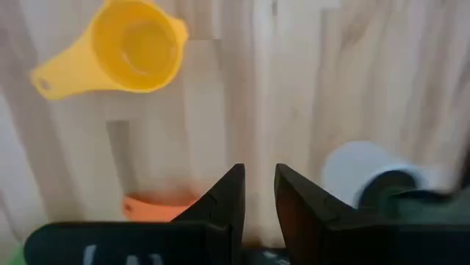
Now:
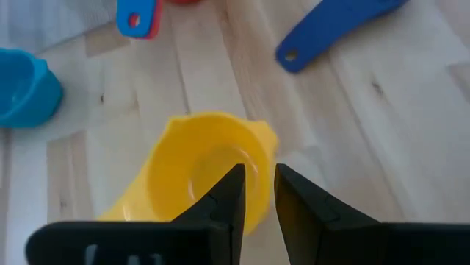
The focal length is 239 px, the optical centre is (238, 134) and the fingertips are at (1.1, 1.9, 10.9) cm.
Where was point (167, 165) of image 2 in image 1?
[105, 34]
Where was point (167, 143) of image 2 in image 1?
[105, 17]
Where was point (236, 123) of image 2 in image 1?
[160, 14]
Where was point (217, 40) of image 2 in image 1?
out of view
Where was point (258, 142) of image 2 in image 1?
[175, 34]
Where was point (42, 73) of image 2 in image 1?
out of view
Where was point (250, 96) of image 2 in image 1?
out of view
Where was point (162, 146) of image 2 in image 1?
[101, 21]
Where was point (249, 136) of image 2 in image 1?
[169, 26]
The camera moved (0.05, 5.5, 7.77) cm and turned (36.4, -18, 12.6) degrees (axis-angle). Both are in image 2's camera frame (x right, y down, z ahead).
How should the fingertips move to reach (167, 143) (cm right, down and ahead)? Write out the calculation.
Same point in image 1: (105, 17)
Lens distortion: small
Without the rotation = (105, 17) rotated by (-36.4, 18, -12.6) degrees = (194, 200)
Disparity in y = 200 - 143 = 57 px
Pixels from centre = 200 - 134 = 66 px
Depth = (focal length * move down - pixels from centre * move ahead) / disparity = (239 * 5.5 - 66 * 7.77) / 57 = (1314.5 - 512.82) / 57 = 801.68 / 57 = 14.1 cm
Right of the camera = (x - centre x) * depth / focal length = (167 - 238) * 14.1 / 239 = -4.2 cm
Down from the camera = (y - centre y) * depth / focal length = (143 - 134) * 14.1 / 239 = 0.5 cm
Offset = (right, down, depth) - fingertips = (-4.2, 0.5, 14.1) - (1.1, 1.9, 10.9) = (-5.3, -1.4, 3.2) cm
Between the fingers? no
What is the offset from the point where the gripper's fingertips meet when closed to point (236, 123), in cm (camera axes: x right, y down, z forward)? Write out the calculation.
Same point in image 1: (160, 14)
Lens distortion: small
Without the rotation = (160, 14) rotated by (-36.4, 18, -12.6) degrees = (237, 186)
Disparity in y = 186 - 123 = 63 px
Pixels from centre = 186 - 134 = 52 px
Depth = (focal length * move down - pixels from centre * move ahead) / disparity = (239 * 5.5 - 52 * 7.77) / 63 = (1314.5 - 404.04) / 63 = 910.46 / 63 = 14.5 cm
Right of the camera = (x - centre x) * depth / focal length = (236 - 238) * 14.5 / 239 = -0.1 cm
Down from the camera = (y - centre y) * depth / focal length = (123 - 134) * 14.5 / 239 = -0.7 cm
Offset = (right, down, depth) - fingertips = (-0.1, -0.7, 14.5) - (1.1, 1.9, 10.9) = (-1.2, -2.6, 3.6) cm
Between the fingers? no
